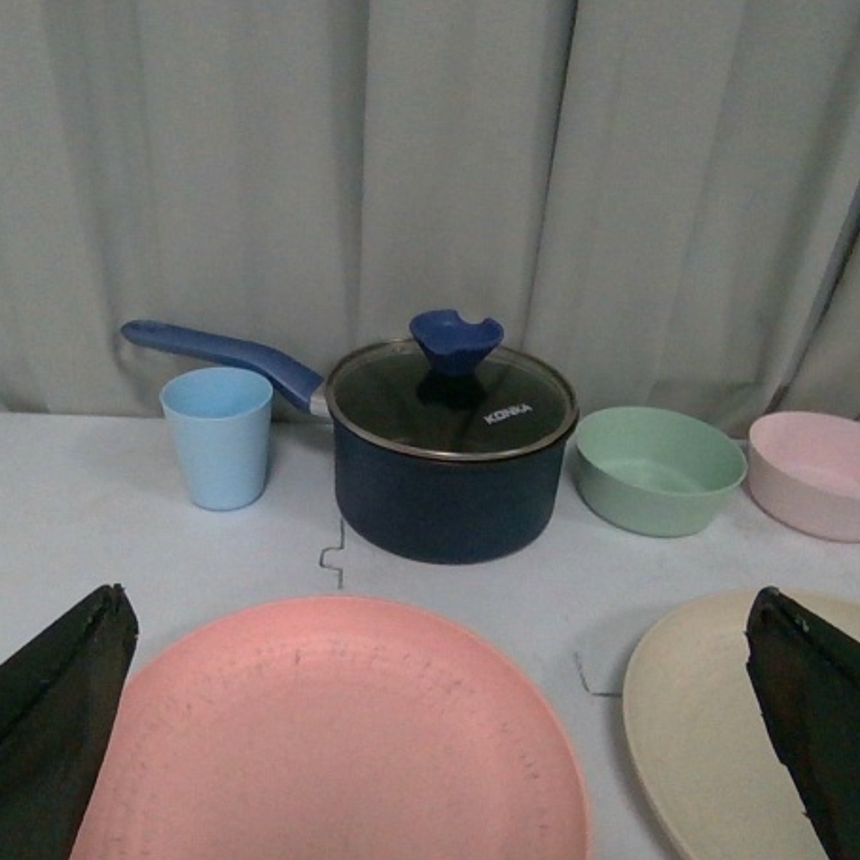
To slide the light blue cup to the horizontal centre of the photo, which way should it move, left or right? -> right
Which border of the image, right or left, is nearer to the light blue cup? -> left
